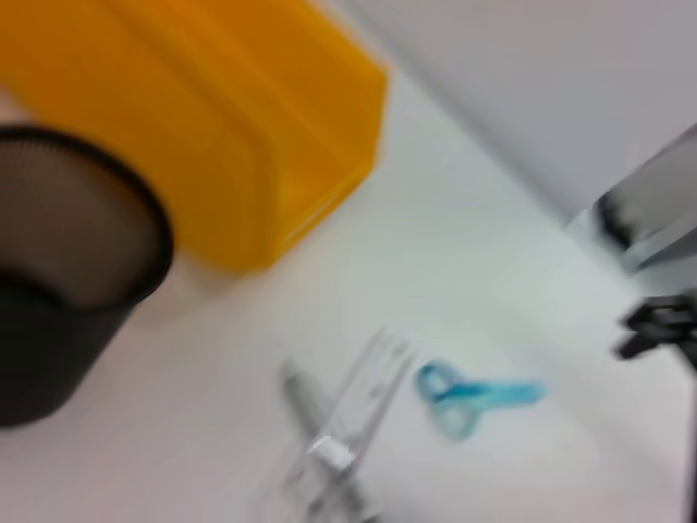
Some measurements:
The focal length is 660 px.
Which sits in front relative to the camera, the pen holder at (64, 271) or the scissors at (473, 393)?

The pen holder is nearer.

checking depth order, the ruler at (366, 410) or the yellow bin at (219, 120) nearer the camera?

That would be the yellow bin.

Could you estimate how far point (547, 283) is from the camera?

Somewhere near 0.616 m.

If you measured from the camera, would point (540, 450) or point (320, 357) be closer?

Point (320, 357), I think.

Work out how far the scissors at (473, 393) is from point (547, 283).

I get 0.202 m.

Estimate the distance between the camera and point (504, 182).

It's roughly 0.695 m from the lens.

